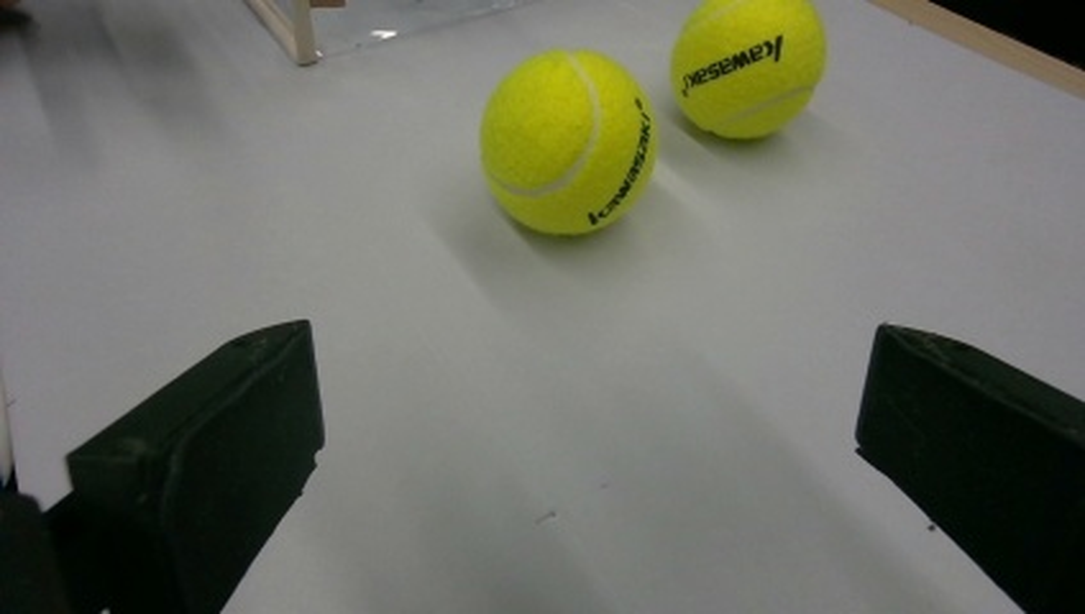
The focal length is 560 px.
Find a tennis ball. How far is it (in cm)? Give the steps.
Position in the image: (566, 134)
Edges: (569, 52), (569, 234)
Span in the image = 234 − 52 = 182 px
Physical span ≈ 6.1 cm
Distance from the camera = focal length × physical span / span in the image = 560 × 6.1 / 182 = 18.8 cm
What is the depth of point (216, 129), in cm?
25.7
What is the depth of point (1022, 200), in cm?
25.5
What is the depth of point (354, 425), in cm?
17.3
